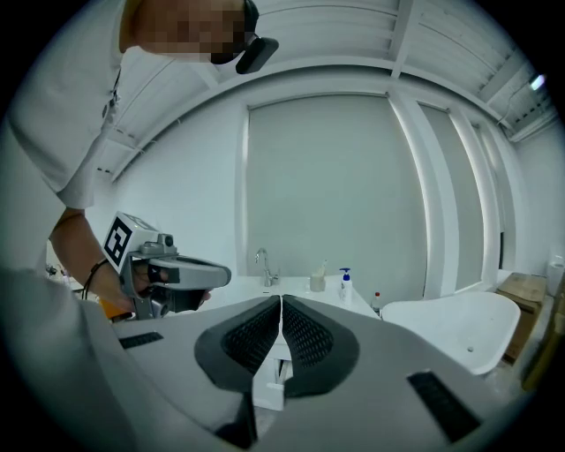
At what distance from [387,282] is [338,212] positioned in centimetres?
73.4

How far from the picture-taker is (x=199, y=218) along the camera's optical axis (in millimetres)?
1068

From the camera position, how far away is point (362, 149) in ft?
3.200

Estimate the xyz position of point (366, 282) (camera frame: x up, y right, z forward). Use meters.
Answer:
(-0.458, 0.673, 0.923)

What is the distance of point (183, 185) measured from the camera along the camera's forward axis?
3.748ft

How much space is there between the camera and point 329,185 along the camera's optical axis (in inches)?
40.12

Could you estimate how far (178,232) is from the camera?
3.669ft

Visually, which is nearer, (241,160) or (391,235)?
(391,235)

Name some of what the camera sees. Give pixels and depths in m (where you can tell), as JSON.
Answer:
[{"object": "cup", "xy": [317, 283], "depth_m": 0.735}, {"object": "faucet", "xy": [267, 280], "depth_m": 0.841}, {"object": "white bathtub", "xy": [458, 322]}, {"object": "soap bottle", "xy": [345, 285], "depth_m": 0.548}]

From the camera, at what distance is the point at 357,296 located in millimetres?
579

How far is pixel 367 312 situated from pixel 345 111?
5.364 feet

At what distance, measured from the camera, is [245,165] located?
45.51 inches

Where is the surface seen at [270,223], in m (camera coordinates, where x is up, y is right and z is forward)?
(0.020, -0.105, 1.099)

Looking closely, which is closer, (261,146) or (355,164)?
(355,164)

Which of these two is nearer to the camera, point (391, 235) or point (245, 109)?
point (391, 235)

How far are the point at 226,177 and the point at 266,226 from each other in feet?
1.769

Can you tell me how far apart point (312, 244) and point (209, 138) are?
143.6 centimetres

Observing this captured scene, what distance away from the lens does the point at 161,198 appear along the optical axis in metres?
1.218
